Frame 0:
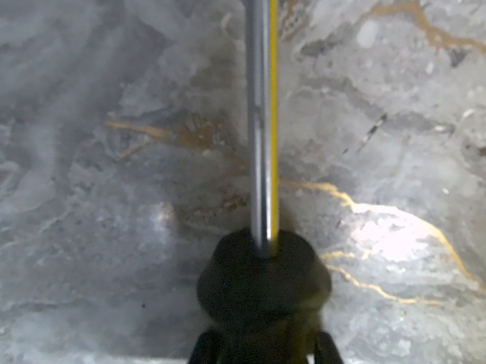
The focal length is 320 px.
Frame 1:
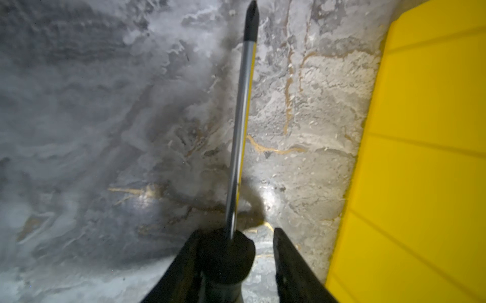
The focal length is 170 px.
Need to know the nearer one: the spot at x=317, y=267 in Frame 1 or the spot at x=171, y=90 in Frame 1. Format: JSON {"estimate": "spot at x=171, y=90 in Frame 1"}
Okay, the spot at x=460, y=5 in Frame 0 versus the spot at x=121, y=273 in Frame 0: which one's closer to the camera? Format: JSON {"estimate": "spot at x=460, y=5 in Frame 0"}
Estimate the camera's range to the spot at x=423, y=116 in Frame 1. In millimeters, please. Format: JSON {"estimate_mm": 72}
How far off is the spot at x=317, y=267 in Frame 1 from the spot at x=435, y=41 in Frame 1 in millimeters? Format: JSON {"estimate_mm": 129}
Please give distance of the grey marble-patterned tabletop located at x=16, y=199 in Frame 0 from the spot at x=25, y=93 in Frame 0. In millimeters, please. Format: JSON {"estimate_mm": 26}
